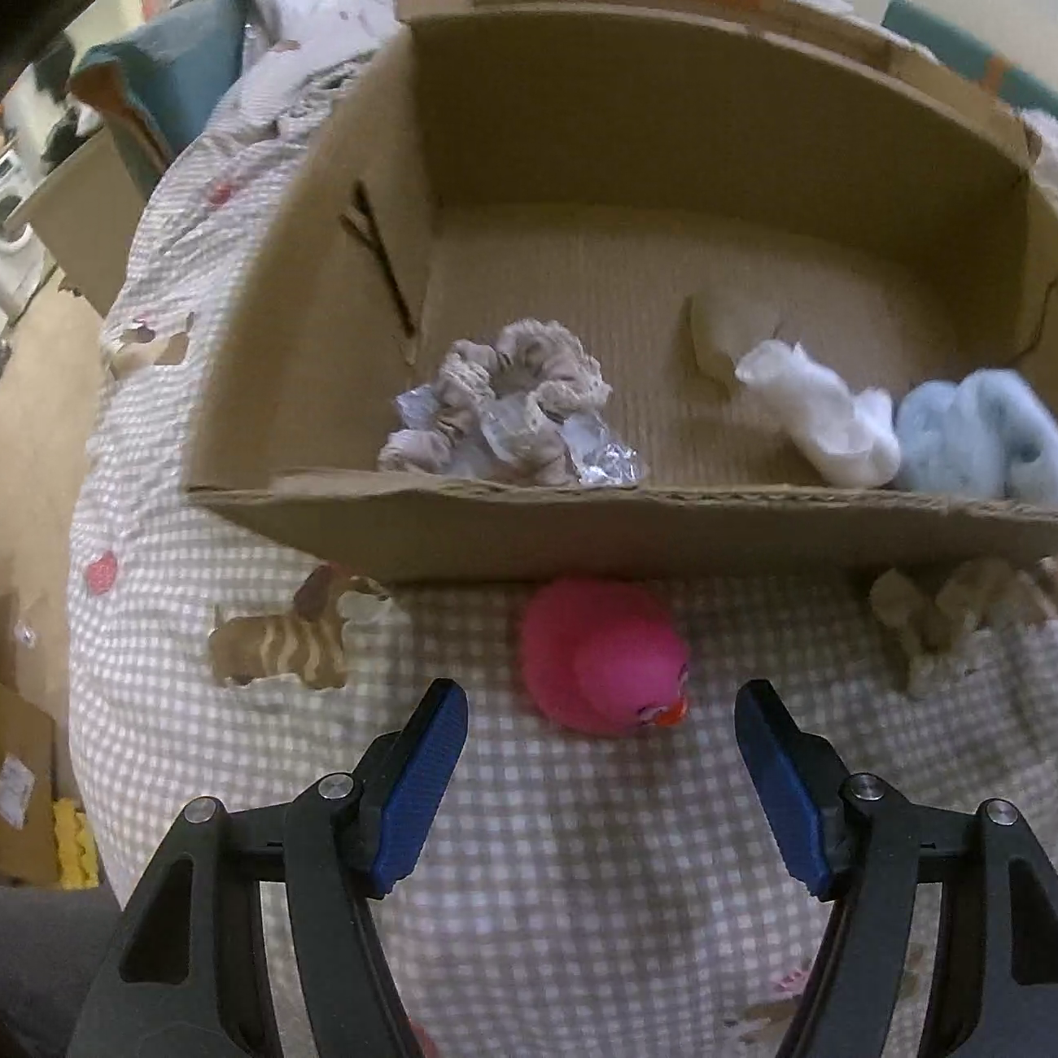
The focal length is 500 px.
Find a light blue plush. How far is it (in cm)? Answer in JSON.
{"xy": [983, 439], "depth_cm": 13.0}
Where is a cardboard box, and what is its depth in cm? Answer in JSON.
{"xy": [581, 167], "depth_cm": 17.1}
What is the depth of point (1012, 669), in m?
0.15
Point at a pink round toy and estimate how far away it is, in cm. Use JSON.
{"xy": [604, 655], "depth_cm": 11.8}
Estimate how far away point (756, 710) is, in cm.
10.2
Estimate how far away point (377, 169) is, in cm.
10.4
